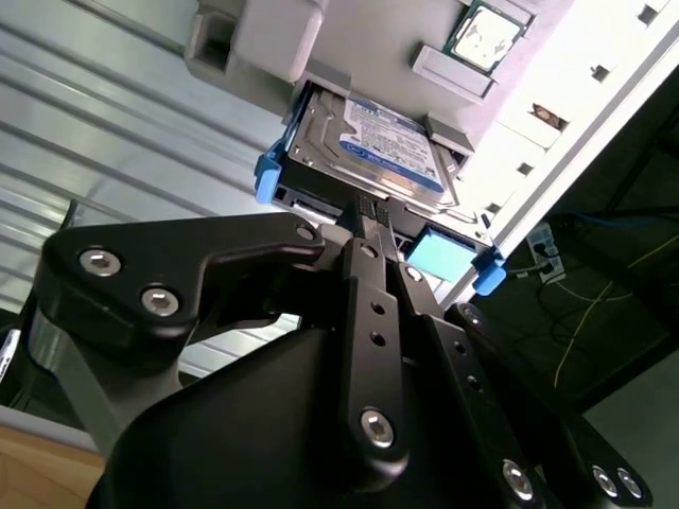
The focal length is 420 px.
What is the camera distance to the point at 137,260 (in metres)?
0.076

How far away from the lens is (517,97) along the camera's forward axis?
0.301 m

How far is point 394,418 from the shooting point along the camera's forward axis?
69mm

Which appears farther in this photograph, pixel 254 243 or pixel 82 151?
pixel 82 151

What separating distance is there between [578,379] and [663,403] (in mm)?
262

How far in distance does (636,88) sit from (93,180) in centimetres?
42.7

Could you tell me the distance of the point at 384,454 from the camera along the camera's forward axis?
2.42 inches

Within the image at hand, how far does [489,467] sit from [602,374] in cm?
184.9

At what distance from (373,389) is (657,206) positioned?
1413 mm

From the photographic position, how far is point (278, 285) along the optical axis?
11.0cm

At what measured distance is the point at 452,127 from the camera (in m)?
0.307

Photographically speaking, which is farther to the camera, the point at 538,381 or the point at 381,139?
the point at 381,139

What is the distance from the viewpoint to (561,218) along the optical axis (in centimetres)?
121.9

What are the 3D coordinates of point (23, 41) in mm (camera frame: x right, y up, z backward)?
(-224, 150, -297)

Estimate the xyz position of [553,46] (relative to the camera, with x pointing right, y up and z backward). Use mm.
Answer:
(146, 140, -282)

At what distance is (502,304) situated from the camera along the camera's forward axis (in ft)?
4.669

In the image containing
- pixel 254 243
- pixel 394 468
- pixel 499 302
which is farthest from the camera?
pixel 499 302

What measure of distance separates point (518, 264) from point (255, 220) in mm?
1354

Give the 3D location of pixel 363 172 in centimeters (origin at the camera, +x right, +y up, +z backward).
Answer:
(1.1, 3.7, -19.2)

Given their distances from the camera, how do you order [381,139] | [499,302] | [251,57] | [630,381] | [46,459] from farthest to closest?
[630,381] → [499,302] → [46,459] → [381,139] → [251,57]

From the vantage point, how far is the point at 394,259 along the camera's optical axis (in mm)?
137

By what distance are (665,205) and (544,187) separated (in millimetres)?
1112

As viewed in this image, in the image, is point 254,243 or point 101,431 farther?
point 254,243
